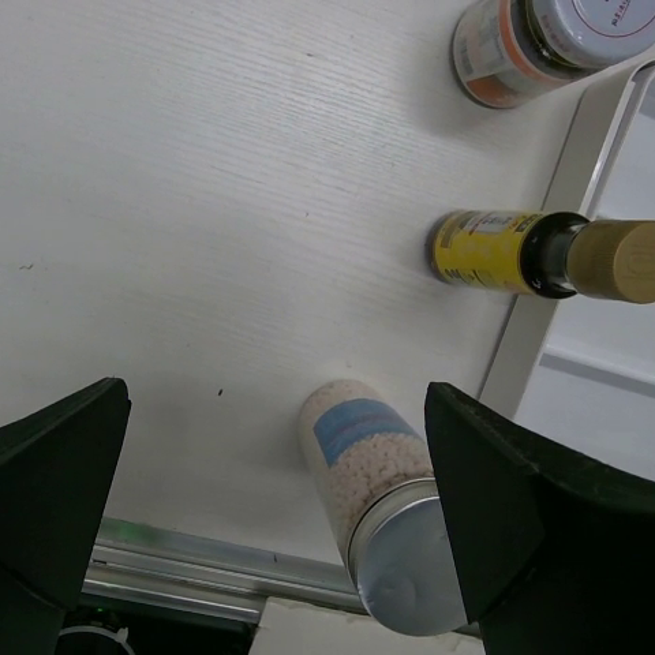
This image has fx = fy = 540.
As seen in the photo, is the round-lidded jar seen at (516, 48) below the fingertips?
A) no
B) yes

A

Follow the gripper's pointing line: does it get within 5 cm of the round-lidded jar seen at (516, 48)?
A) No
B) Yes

A

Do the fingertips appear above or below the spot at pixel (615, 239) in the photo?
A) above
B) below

B

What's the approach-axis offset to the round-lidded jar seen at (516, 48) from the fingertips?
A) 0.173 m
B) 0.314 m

A

